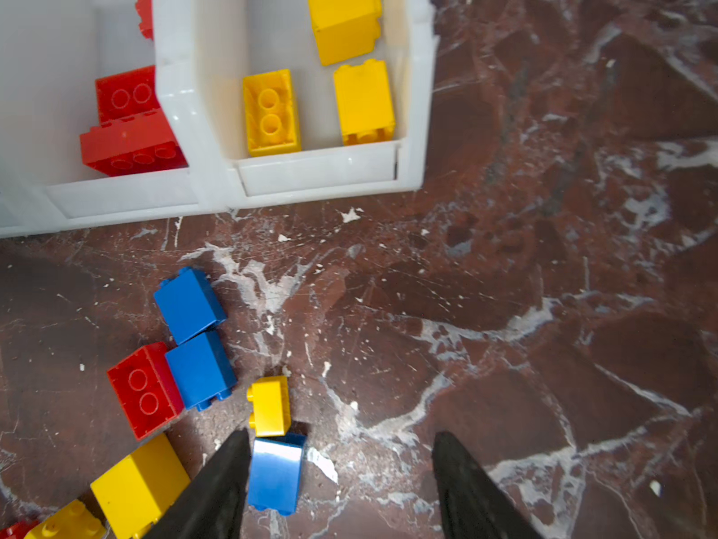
In this image, the depth of the small yellow brick at (364, 103) is roughly 7 inches.
The small blue brick at (203, 373) appears at a camera distance of 8 inches.
